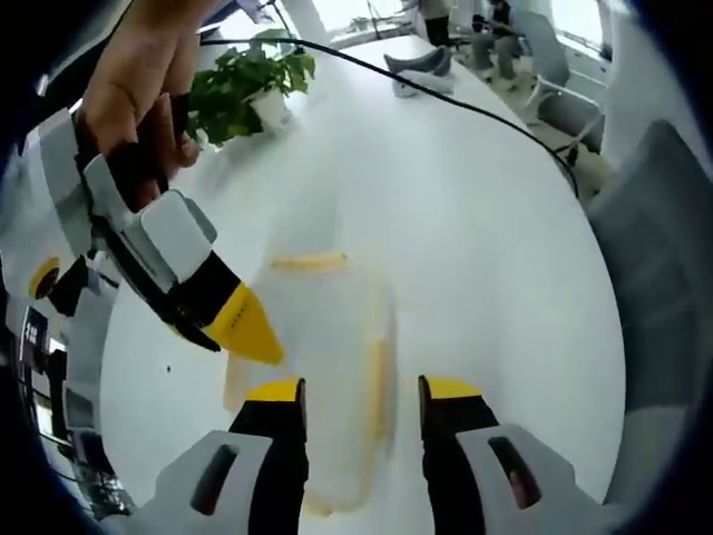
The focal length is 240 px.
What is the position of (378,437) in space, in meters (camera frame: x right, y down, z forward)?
(0.013, 0.139, 0.159)

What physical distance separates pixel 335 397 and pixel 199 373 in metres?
0.199

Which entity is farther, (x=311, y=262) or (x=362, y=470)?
(x=311, y=262)

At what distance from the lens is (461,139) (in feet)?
0.960

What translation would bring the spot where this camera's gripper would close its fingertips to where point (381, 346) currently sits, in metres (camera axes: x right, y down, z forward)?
(0.019, 0.017, 0.073)

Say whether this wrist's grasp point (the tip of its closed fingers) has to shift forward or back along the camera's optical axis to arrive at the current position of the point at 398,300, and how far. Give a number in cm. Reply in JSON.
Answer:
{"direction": "forward", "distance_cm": 8.8}

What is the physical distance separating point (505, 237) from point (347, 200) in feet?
0.636

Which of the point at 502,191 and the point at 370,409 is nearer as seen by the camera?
the point at 370,409

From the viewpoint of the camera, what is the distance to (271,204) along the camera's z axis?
0.343 metres

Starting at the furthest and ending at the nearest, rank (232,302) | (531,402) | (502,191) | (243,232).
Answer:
(243,232) → (502,191) → (531,402) → (232,302)

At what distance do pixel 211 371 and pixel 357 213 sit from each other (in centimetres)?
27.2

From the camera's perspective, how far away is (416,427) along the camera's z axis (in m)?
0.156

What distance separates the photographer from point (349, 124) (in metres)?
0.401

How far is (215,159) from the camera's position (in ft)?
1.915

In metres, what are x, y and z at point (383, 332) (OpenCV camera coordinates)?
(0.018, 0.057, 0.202)

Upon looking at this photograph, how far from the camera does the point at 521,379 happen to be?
0.479 ft

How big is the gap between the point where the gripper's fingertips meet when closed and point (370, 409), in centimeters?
8.3

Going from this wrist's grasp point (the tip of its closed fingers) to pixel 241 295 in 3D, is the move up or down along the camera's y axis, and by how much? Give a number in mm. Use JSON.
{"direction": "up", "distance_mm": 39}

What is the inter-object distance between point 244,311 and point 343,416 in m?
0.144

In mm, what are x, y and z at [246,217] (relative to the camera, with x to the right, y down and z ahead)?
(-190, -82, 349)

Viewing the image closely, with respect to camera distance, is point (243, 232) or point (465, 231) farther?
point (243, 232)

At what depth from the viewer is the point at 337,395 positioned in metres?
0.186

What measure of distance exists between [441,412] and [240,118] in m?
0.600

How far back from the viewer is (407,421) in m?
0.160

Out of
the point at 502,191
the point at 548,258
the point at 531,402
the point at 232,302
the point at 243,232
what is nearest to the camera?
the point at 232,302

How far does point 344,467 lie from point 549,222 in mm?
317

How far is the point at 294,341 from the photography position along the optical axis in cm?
22.2
